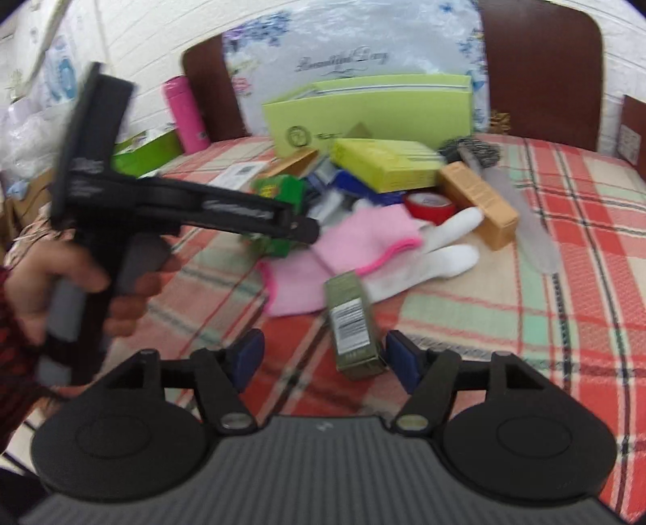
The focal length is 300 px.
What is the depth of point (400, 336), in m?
0.123
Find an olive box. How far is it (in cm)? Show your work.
Pixel: (353, 327)
Edge pixels: (330, 329), (375, 321)
Apparent span = sqrt((375 - 330)**2 + (329 - 321)**2) = 46 px
Physical span ~ 2.3 cm
Depth = focal length * physical span / apparent span = 300 * 2.3 / 46 = 15.0 cm
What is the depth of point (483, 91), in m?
0.363
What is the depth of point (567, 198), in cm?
23.8
